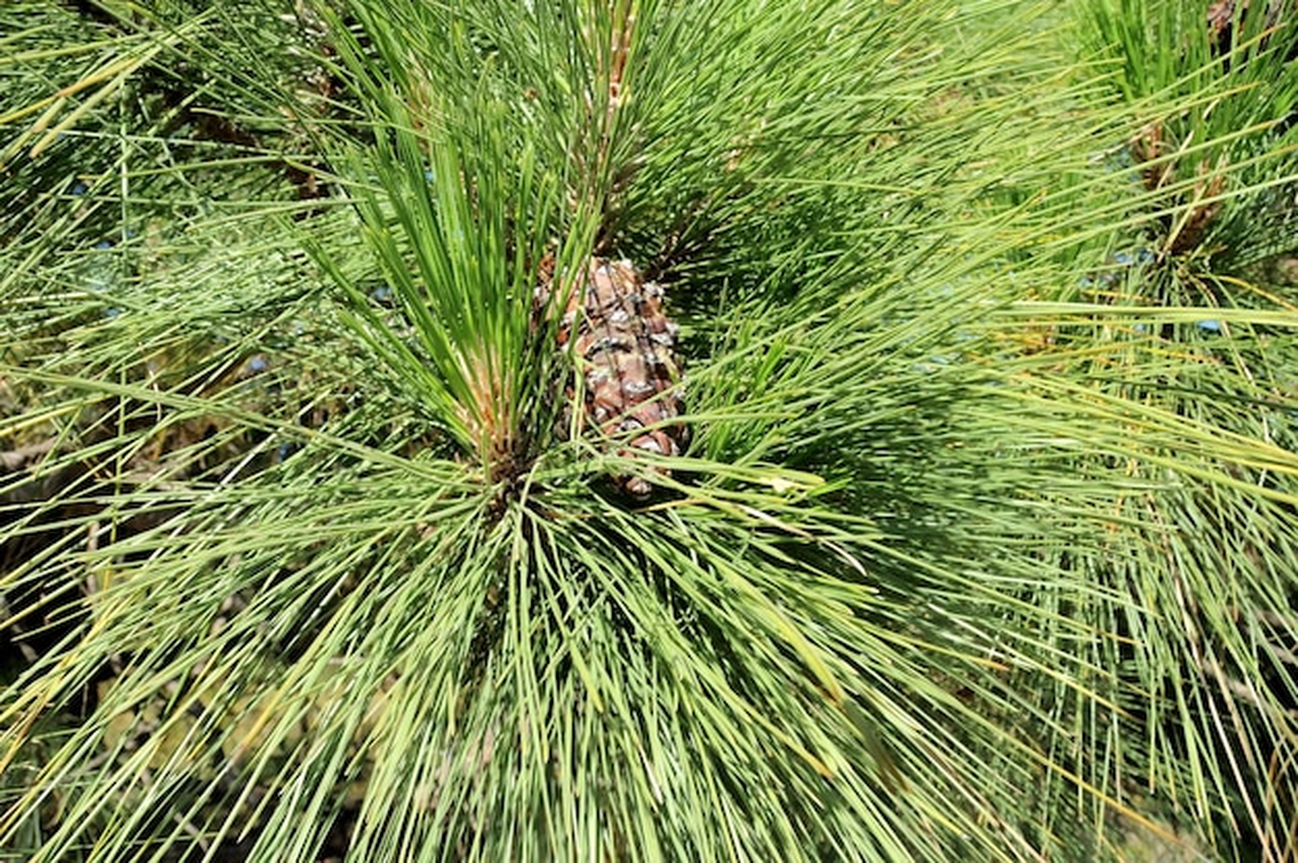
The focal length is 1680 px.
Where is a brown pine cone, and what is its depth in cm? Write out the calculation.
Location: (623, 359)
Opposite edges: (594, 258), (652, 490)
Apparent size = √((652 - 594)² + (490 - 258)²) = 239 px
True size ≈ 12.0 cm
Distance from the camera = focal length × true size / apparent size = 1680 × 12.0 / 239 = 84.4 cm
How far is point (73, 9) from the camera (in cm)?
100.8
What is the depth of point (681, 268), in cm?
96.0
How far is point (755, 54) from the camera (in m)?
0.90
